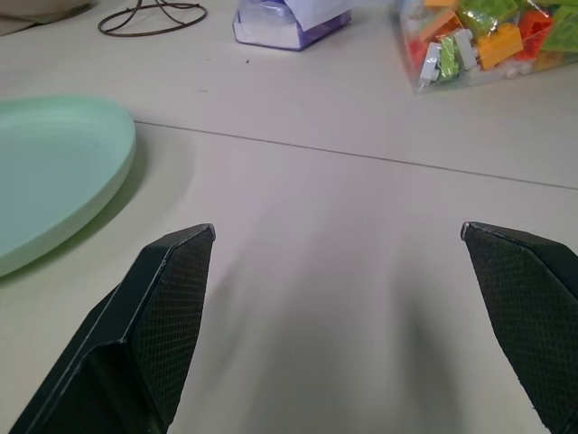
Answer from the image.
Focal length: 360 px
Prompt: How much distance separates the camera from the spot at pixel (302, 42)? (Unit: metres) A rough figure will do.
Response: Depth: 0.40 metres.

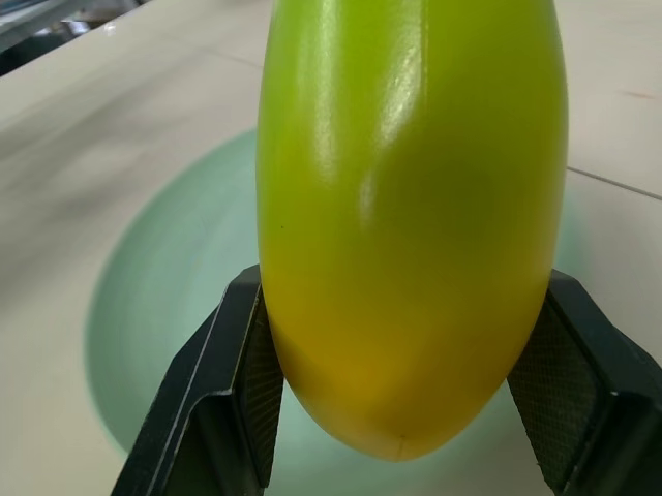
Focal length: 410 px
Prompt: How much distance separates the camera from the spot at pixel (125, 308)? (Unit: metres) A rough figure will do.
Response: Depth: 0.18 metres.

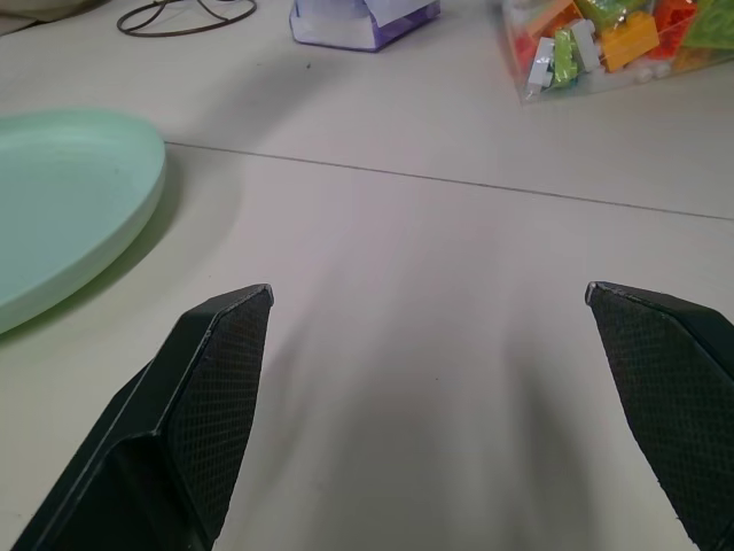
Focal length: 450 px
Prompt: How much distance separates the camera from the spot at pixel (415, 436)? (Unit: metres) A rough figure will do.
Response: Depth: 0.14 metres.

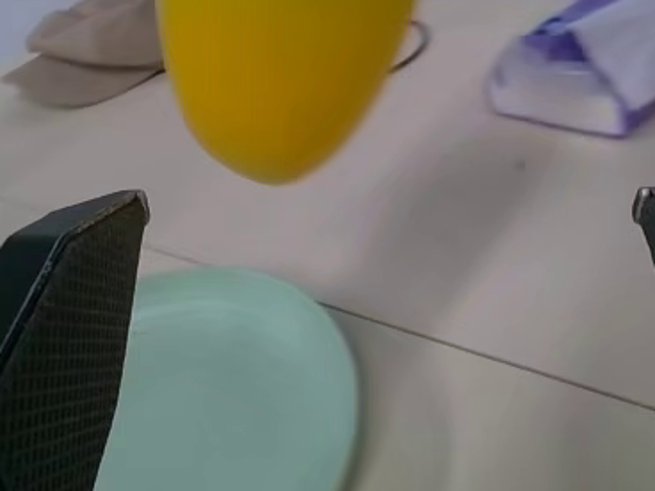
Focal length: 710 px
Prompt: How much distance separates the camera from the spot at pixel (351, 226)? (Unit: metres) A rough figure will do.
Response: Depth: 0.40 metres.

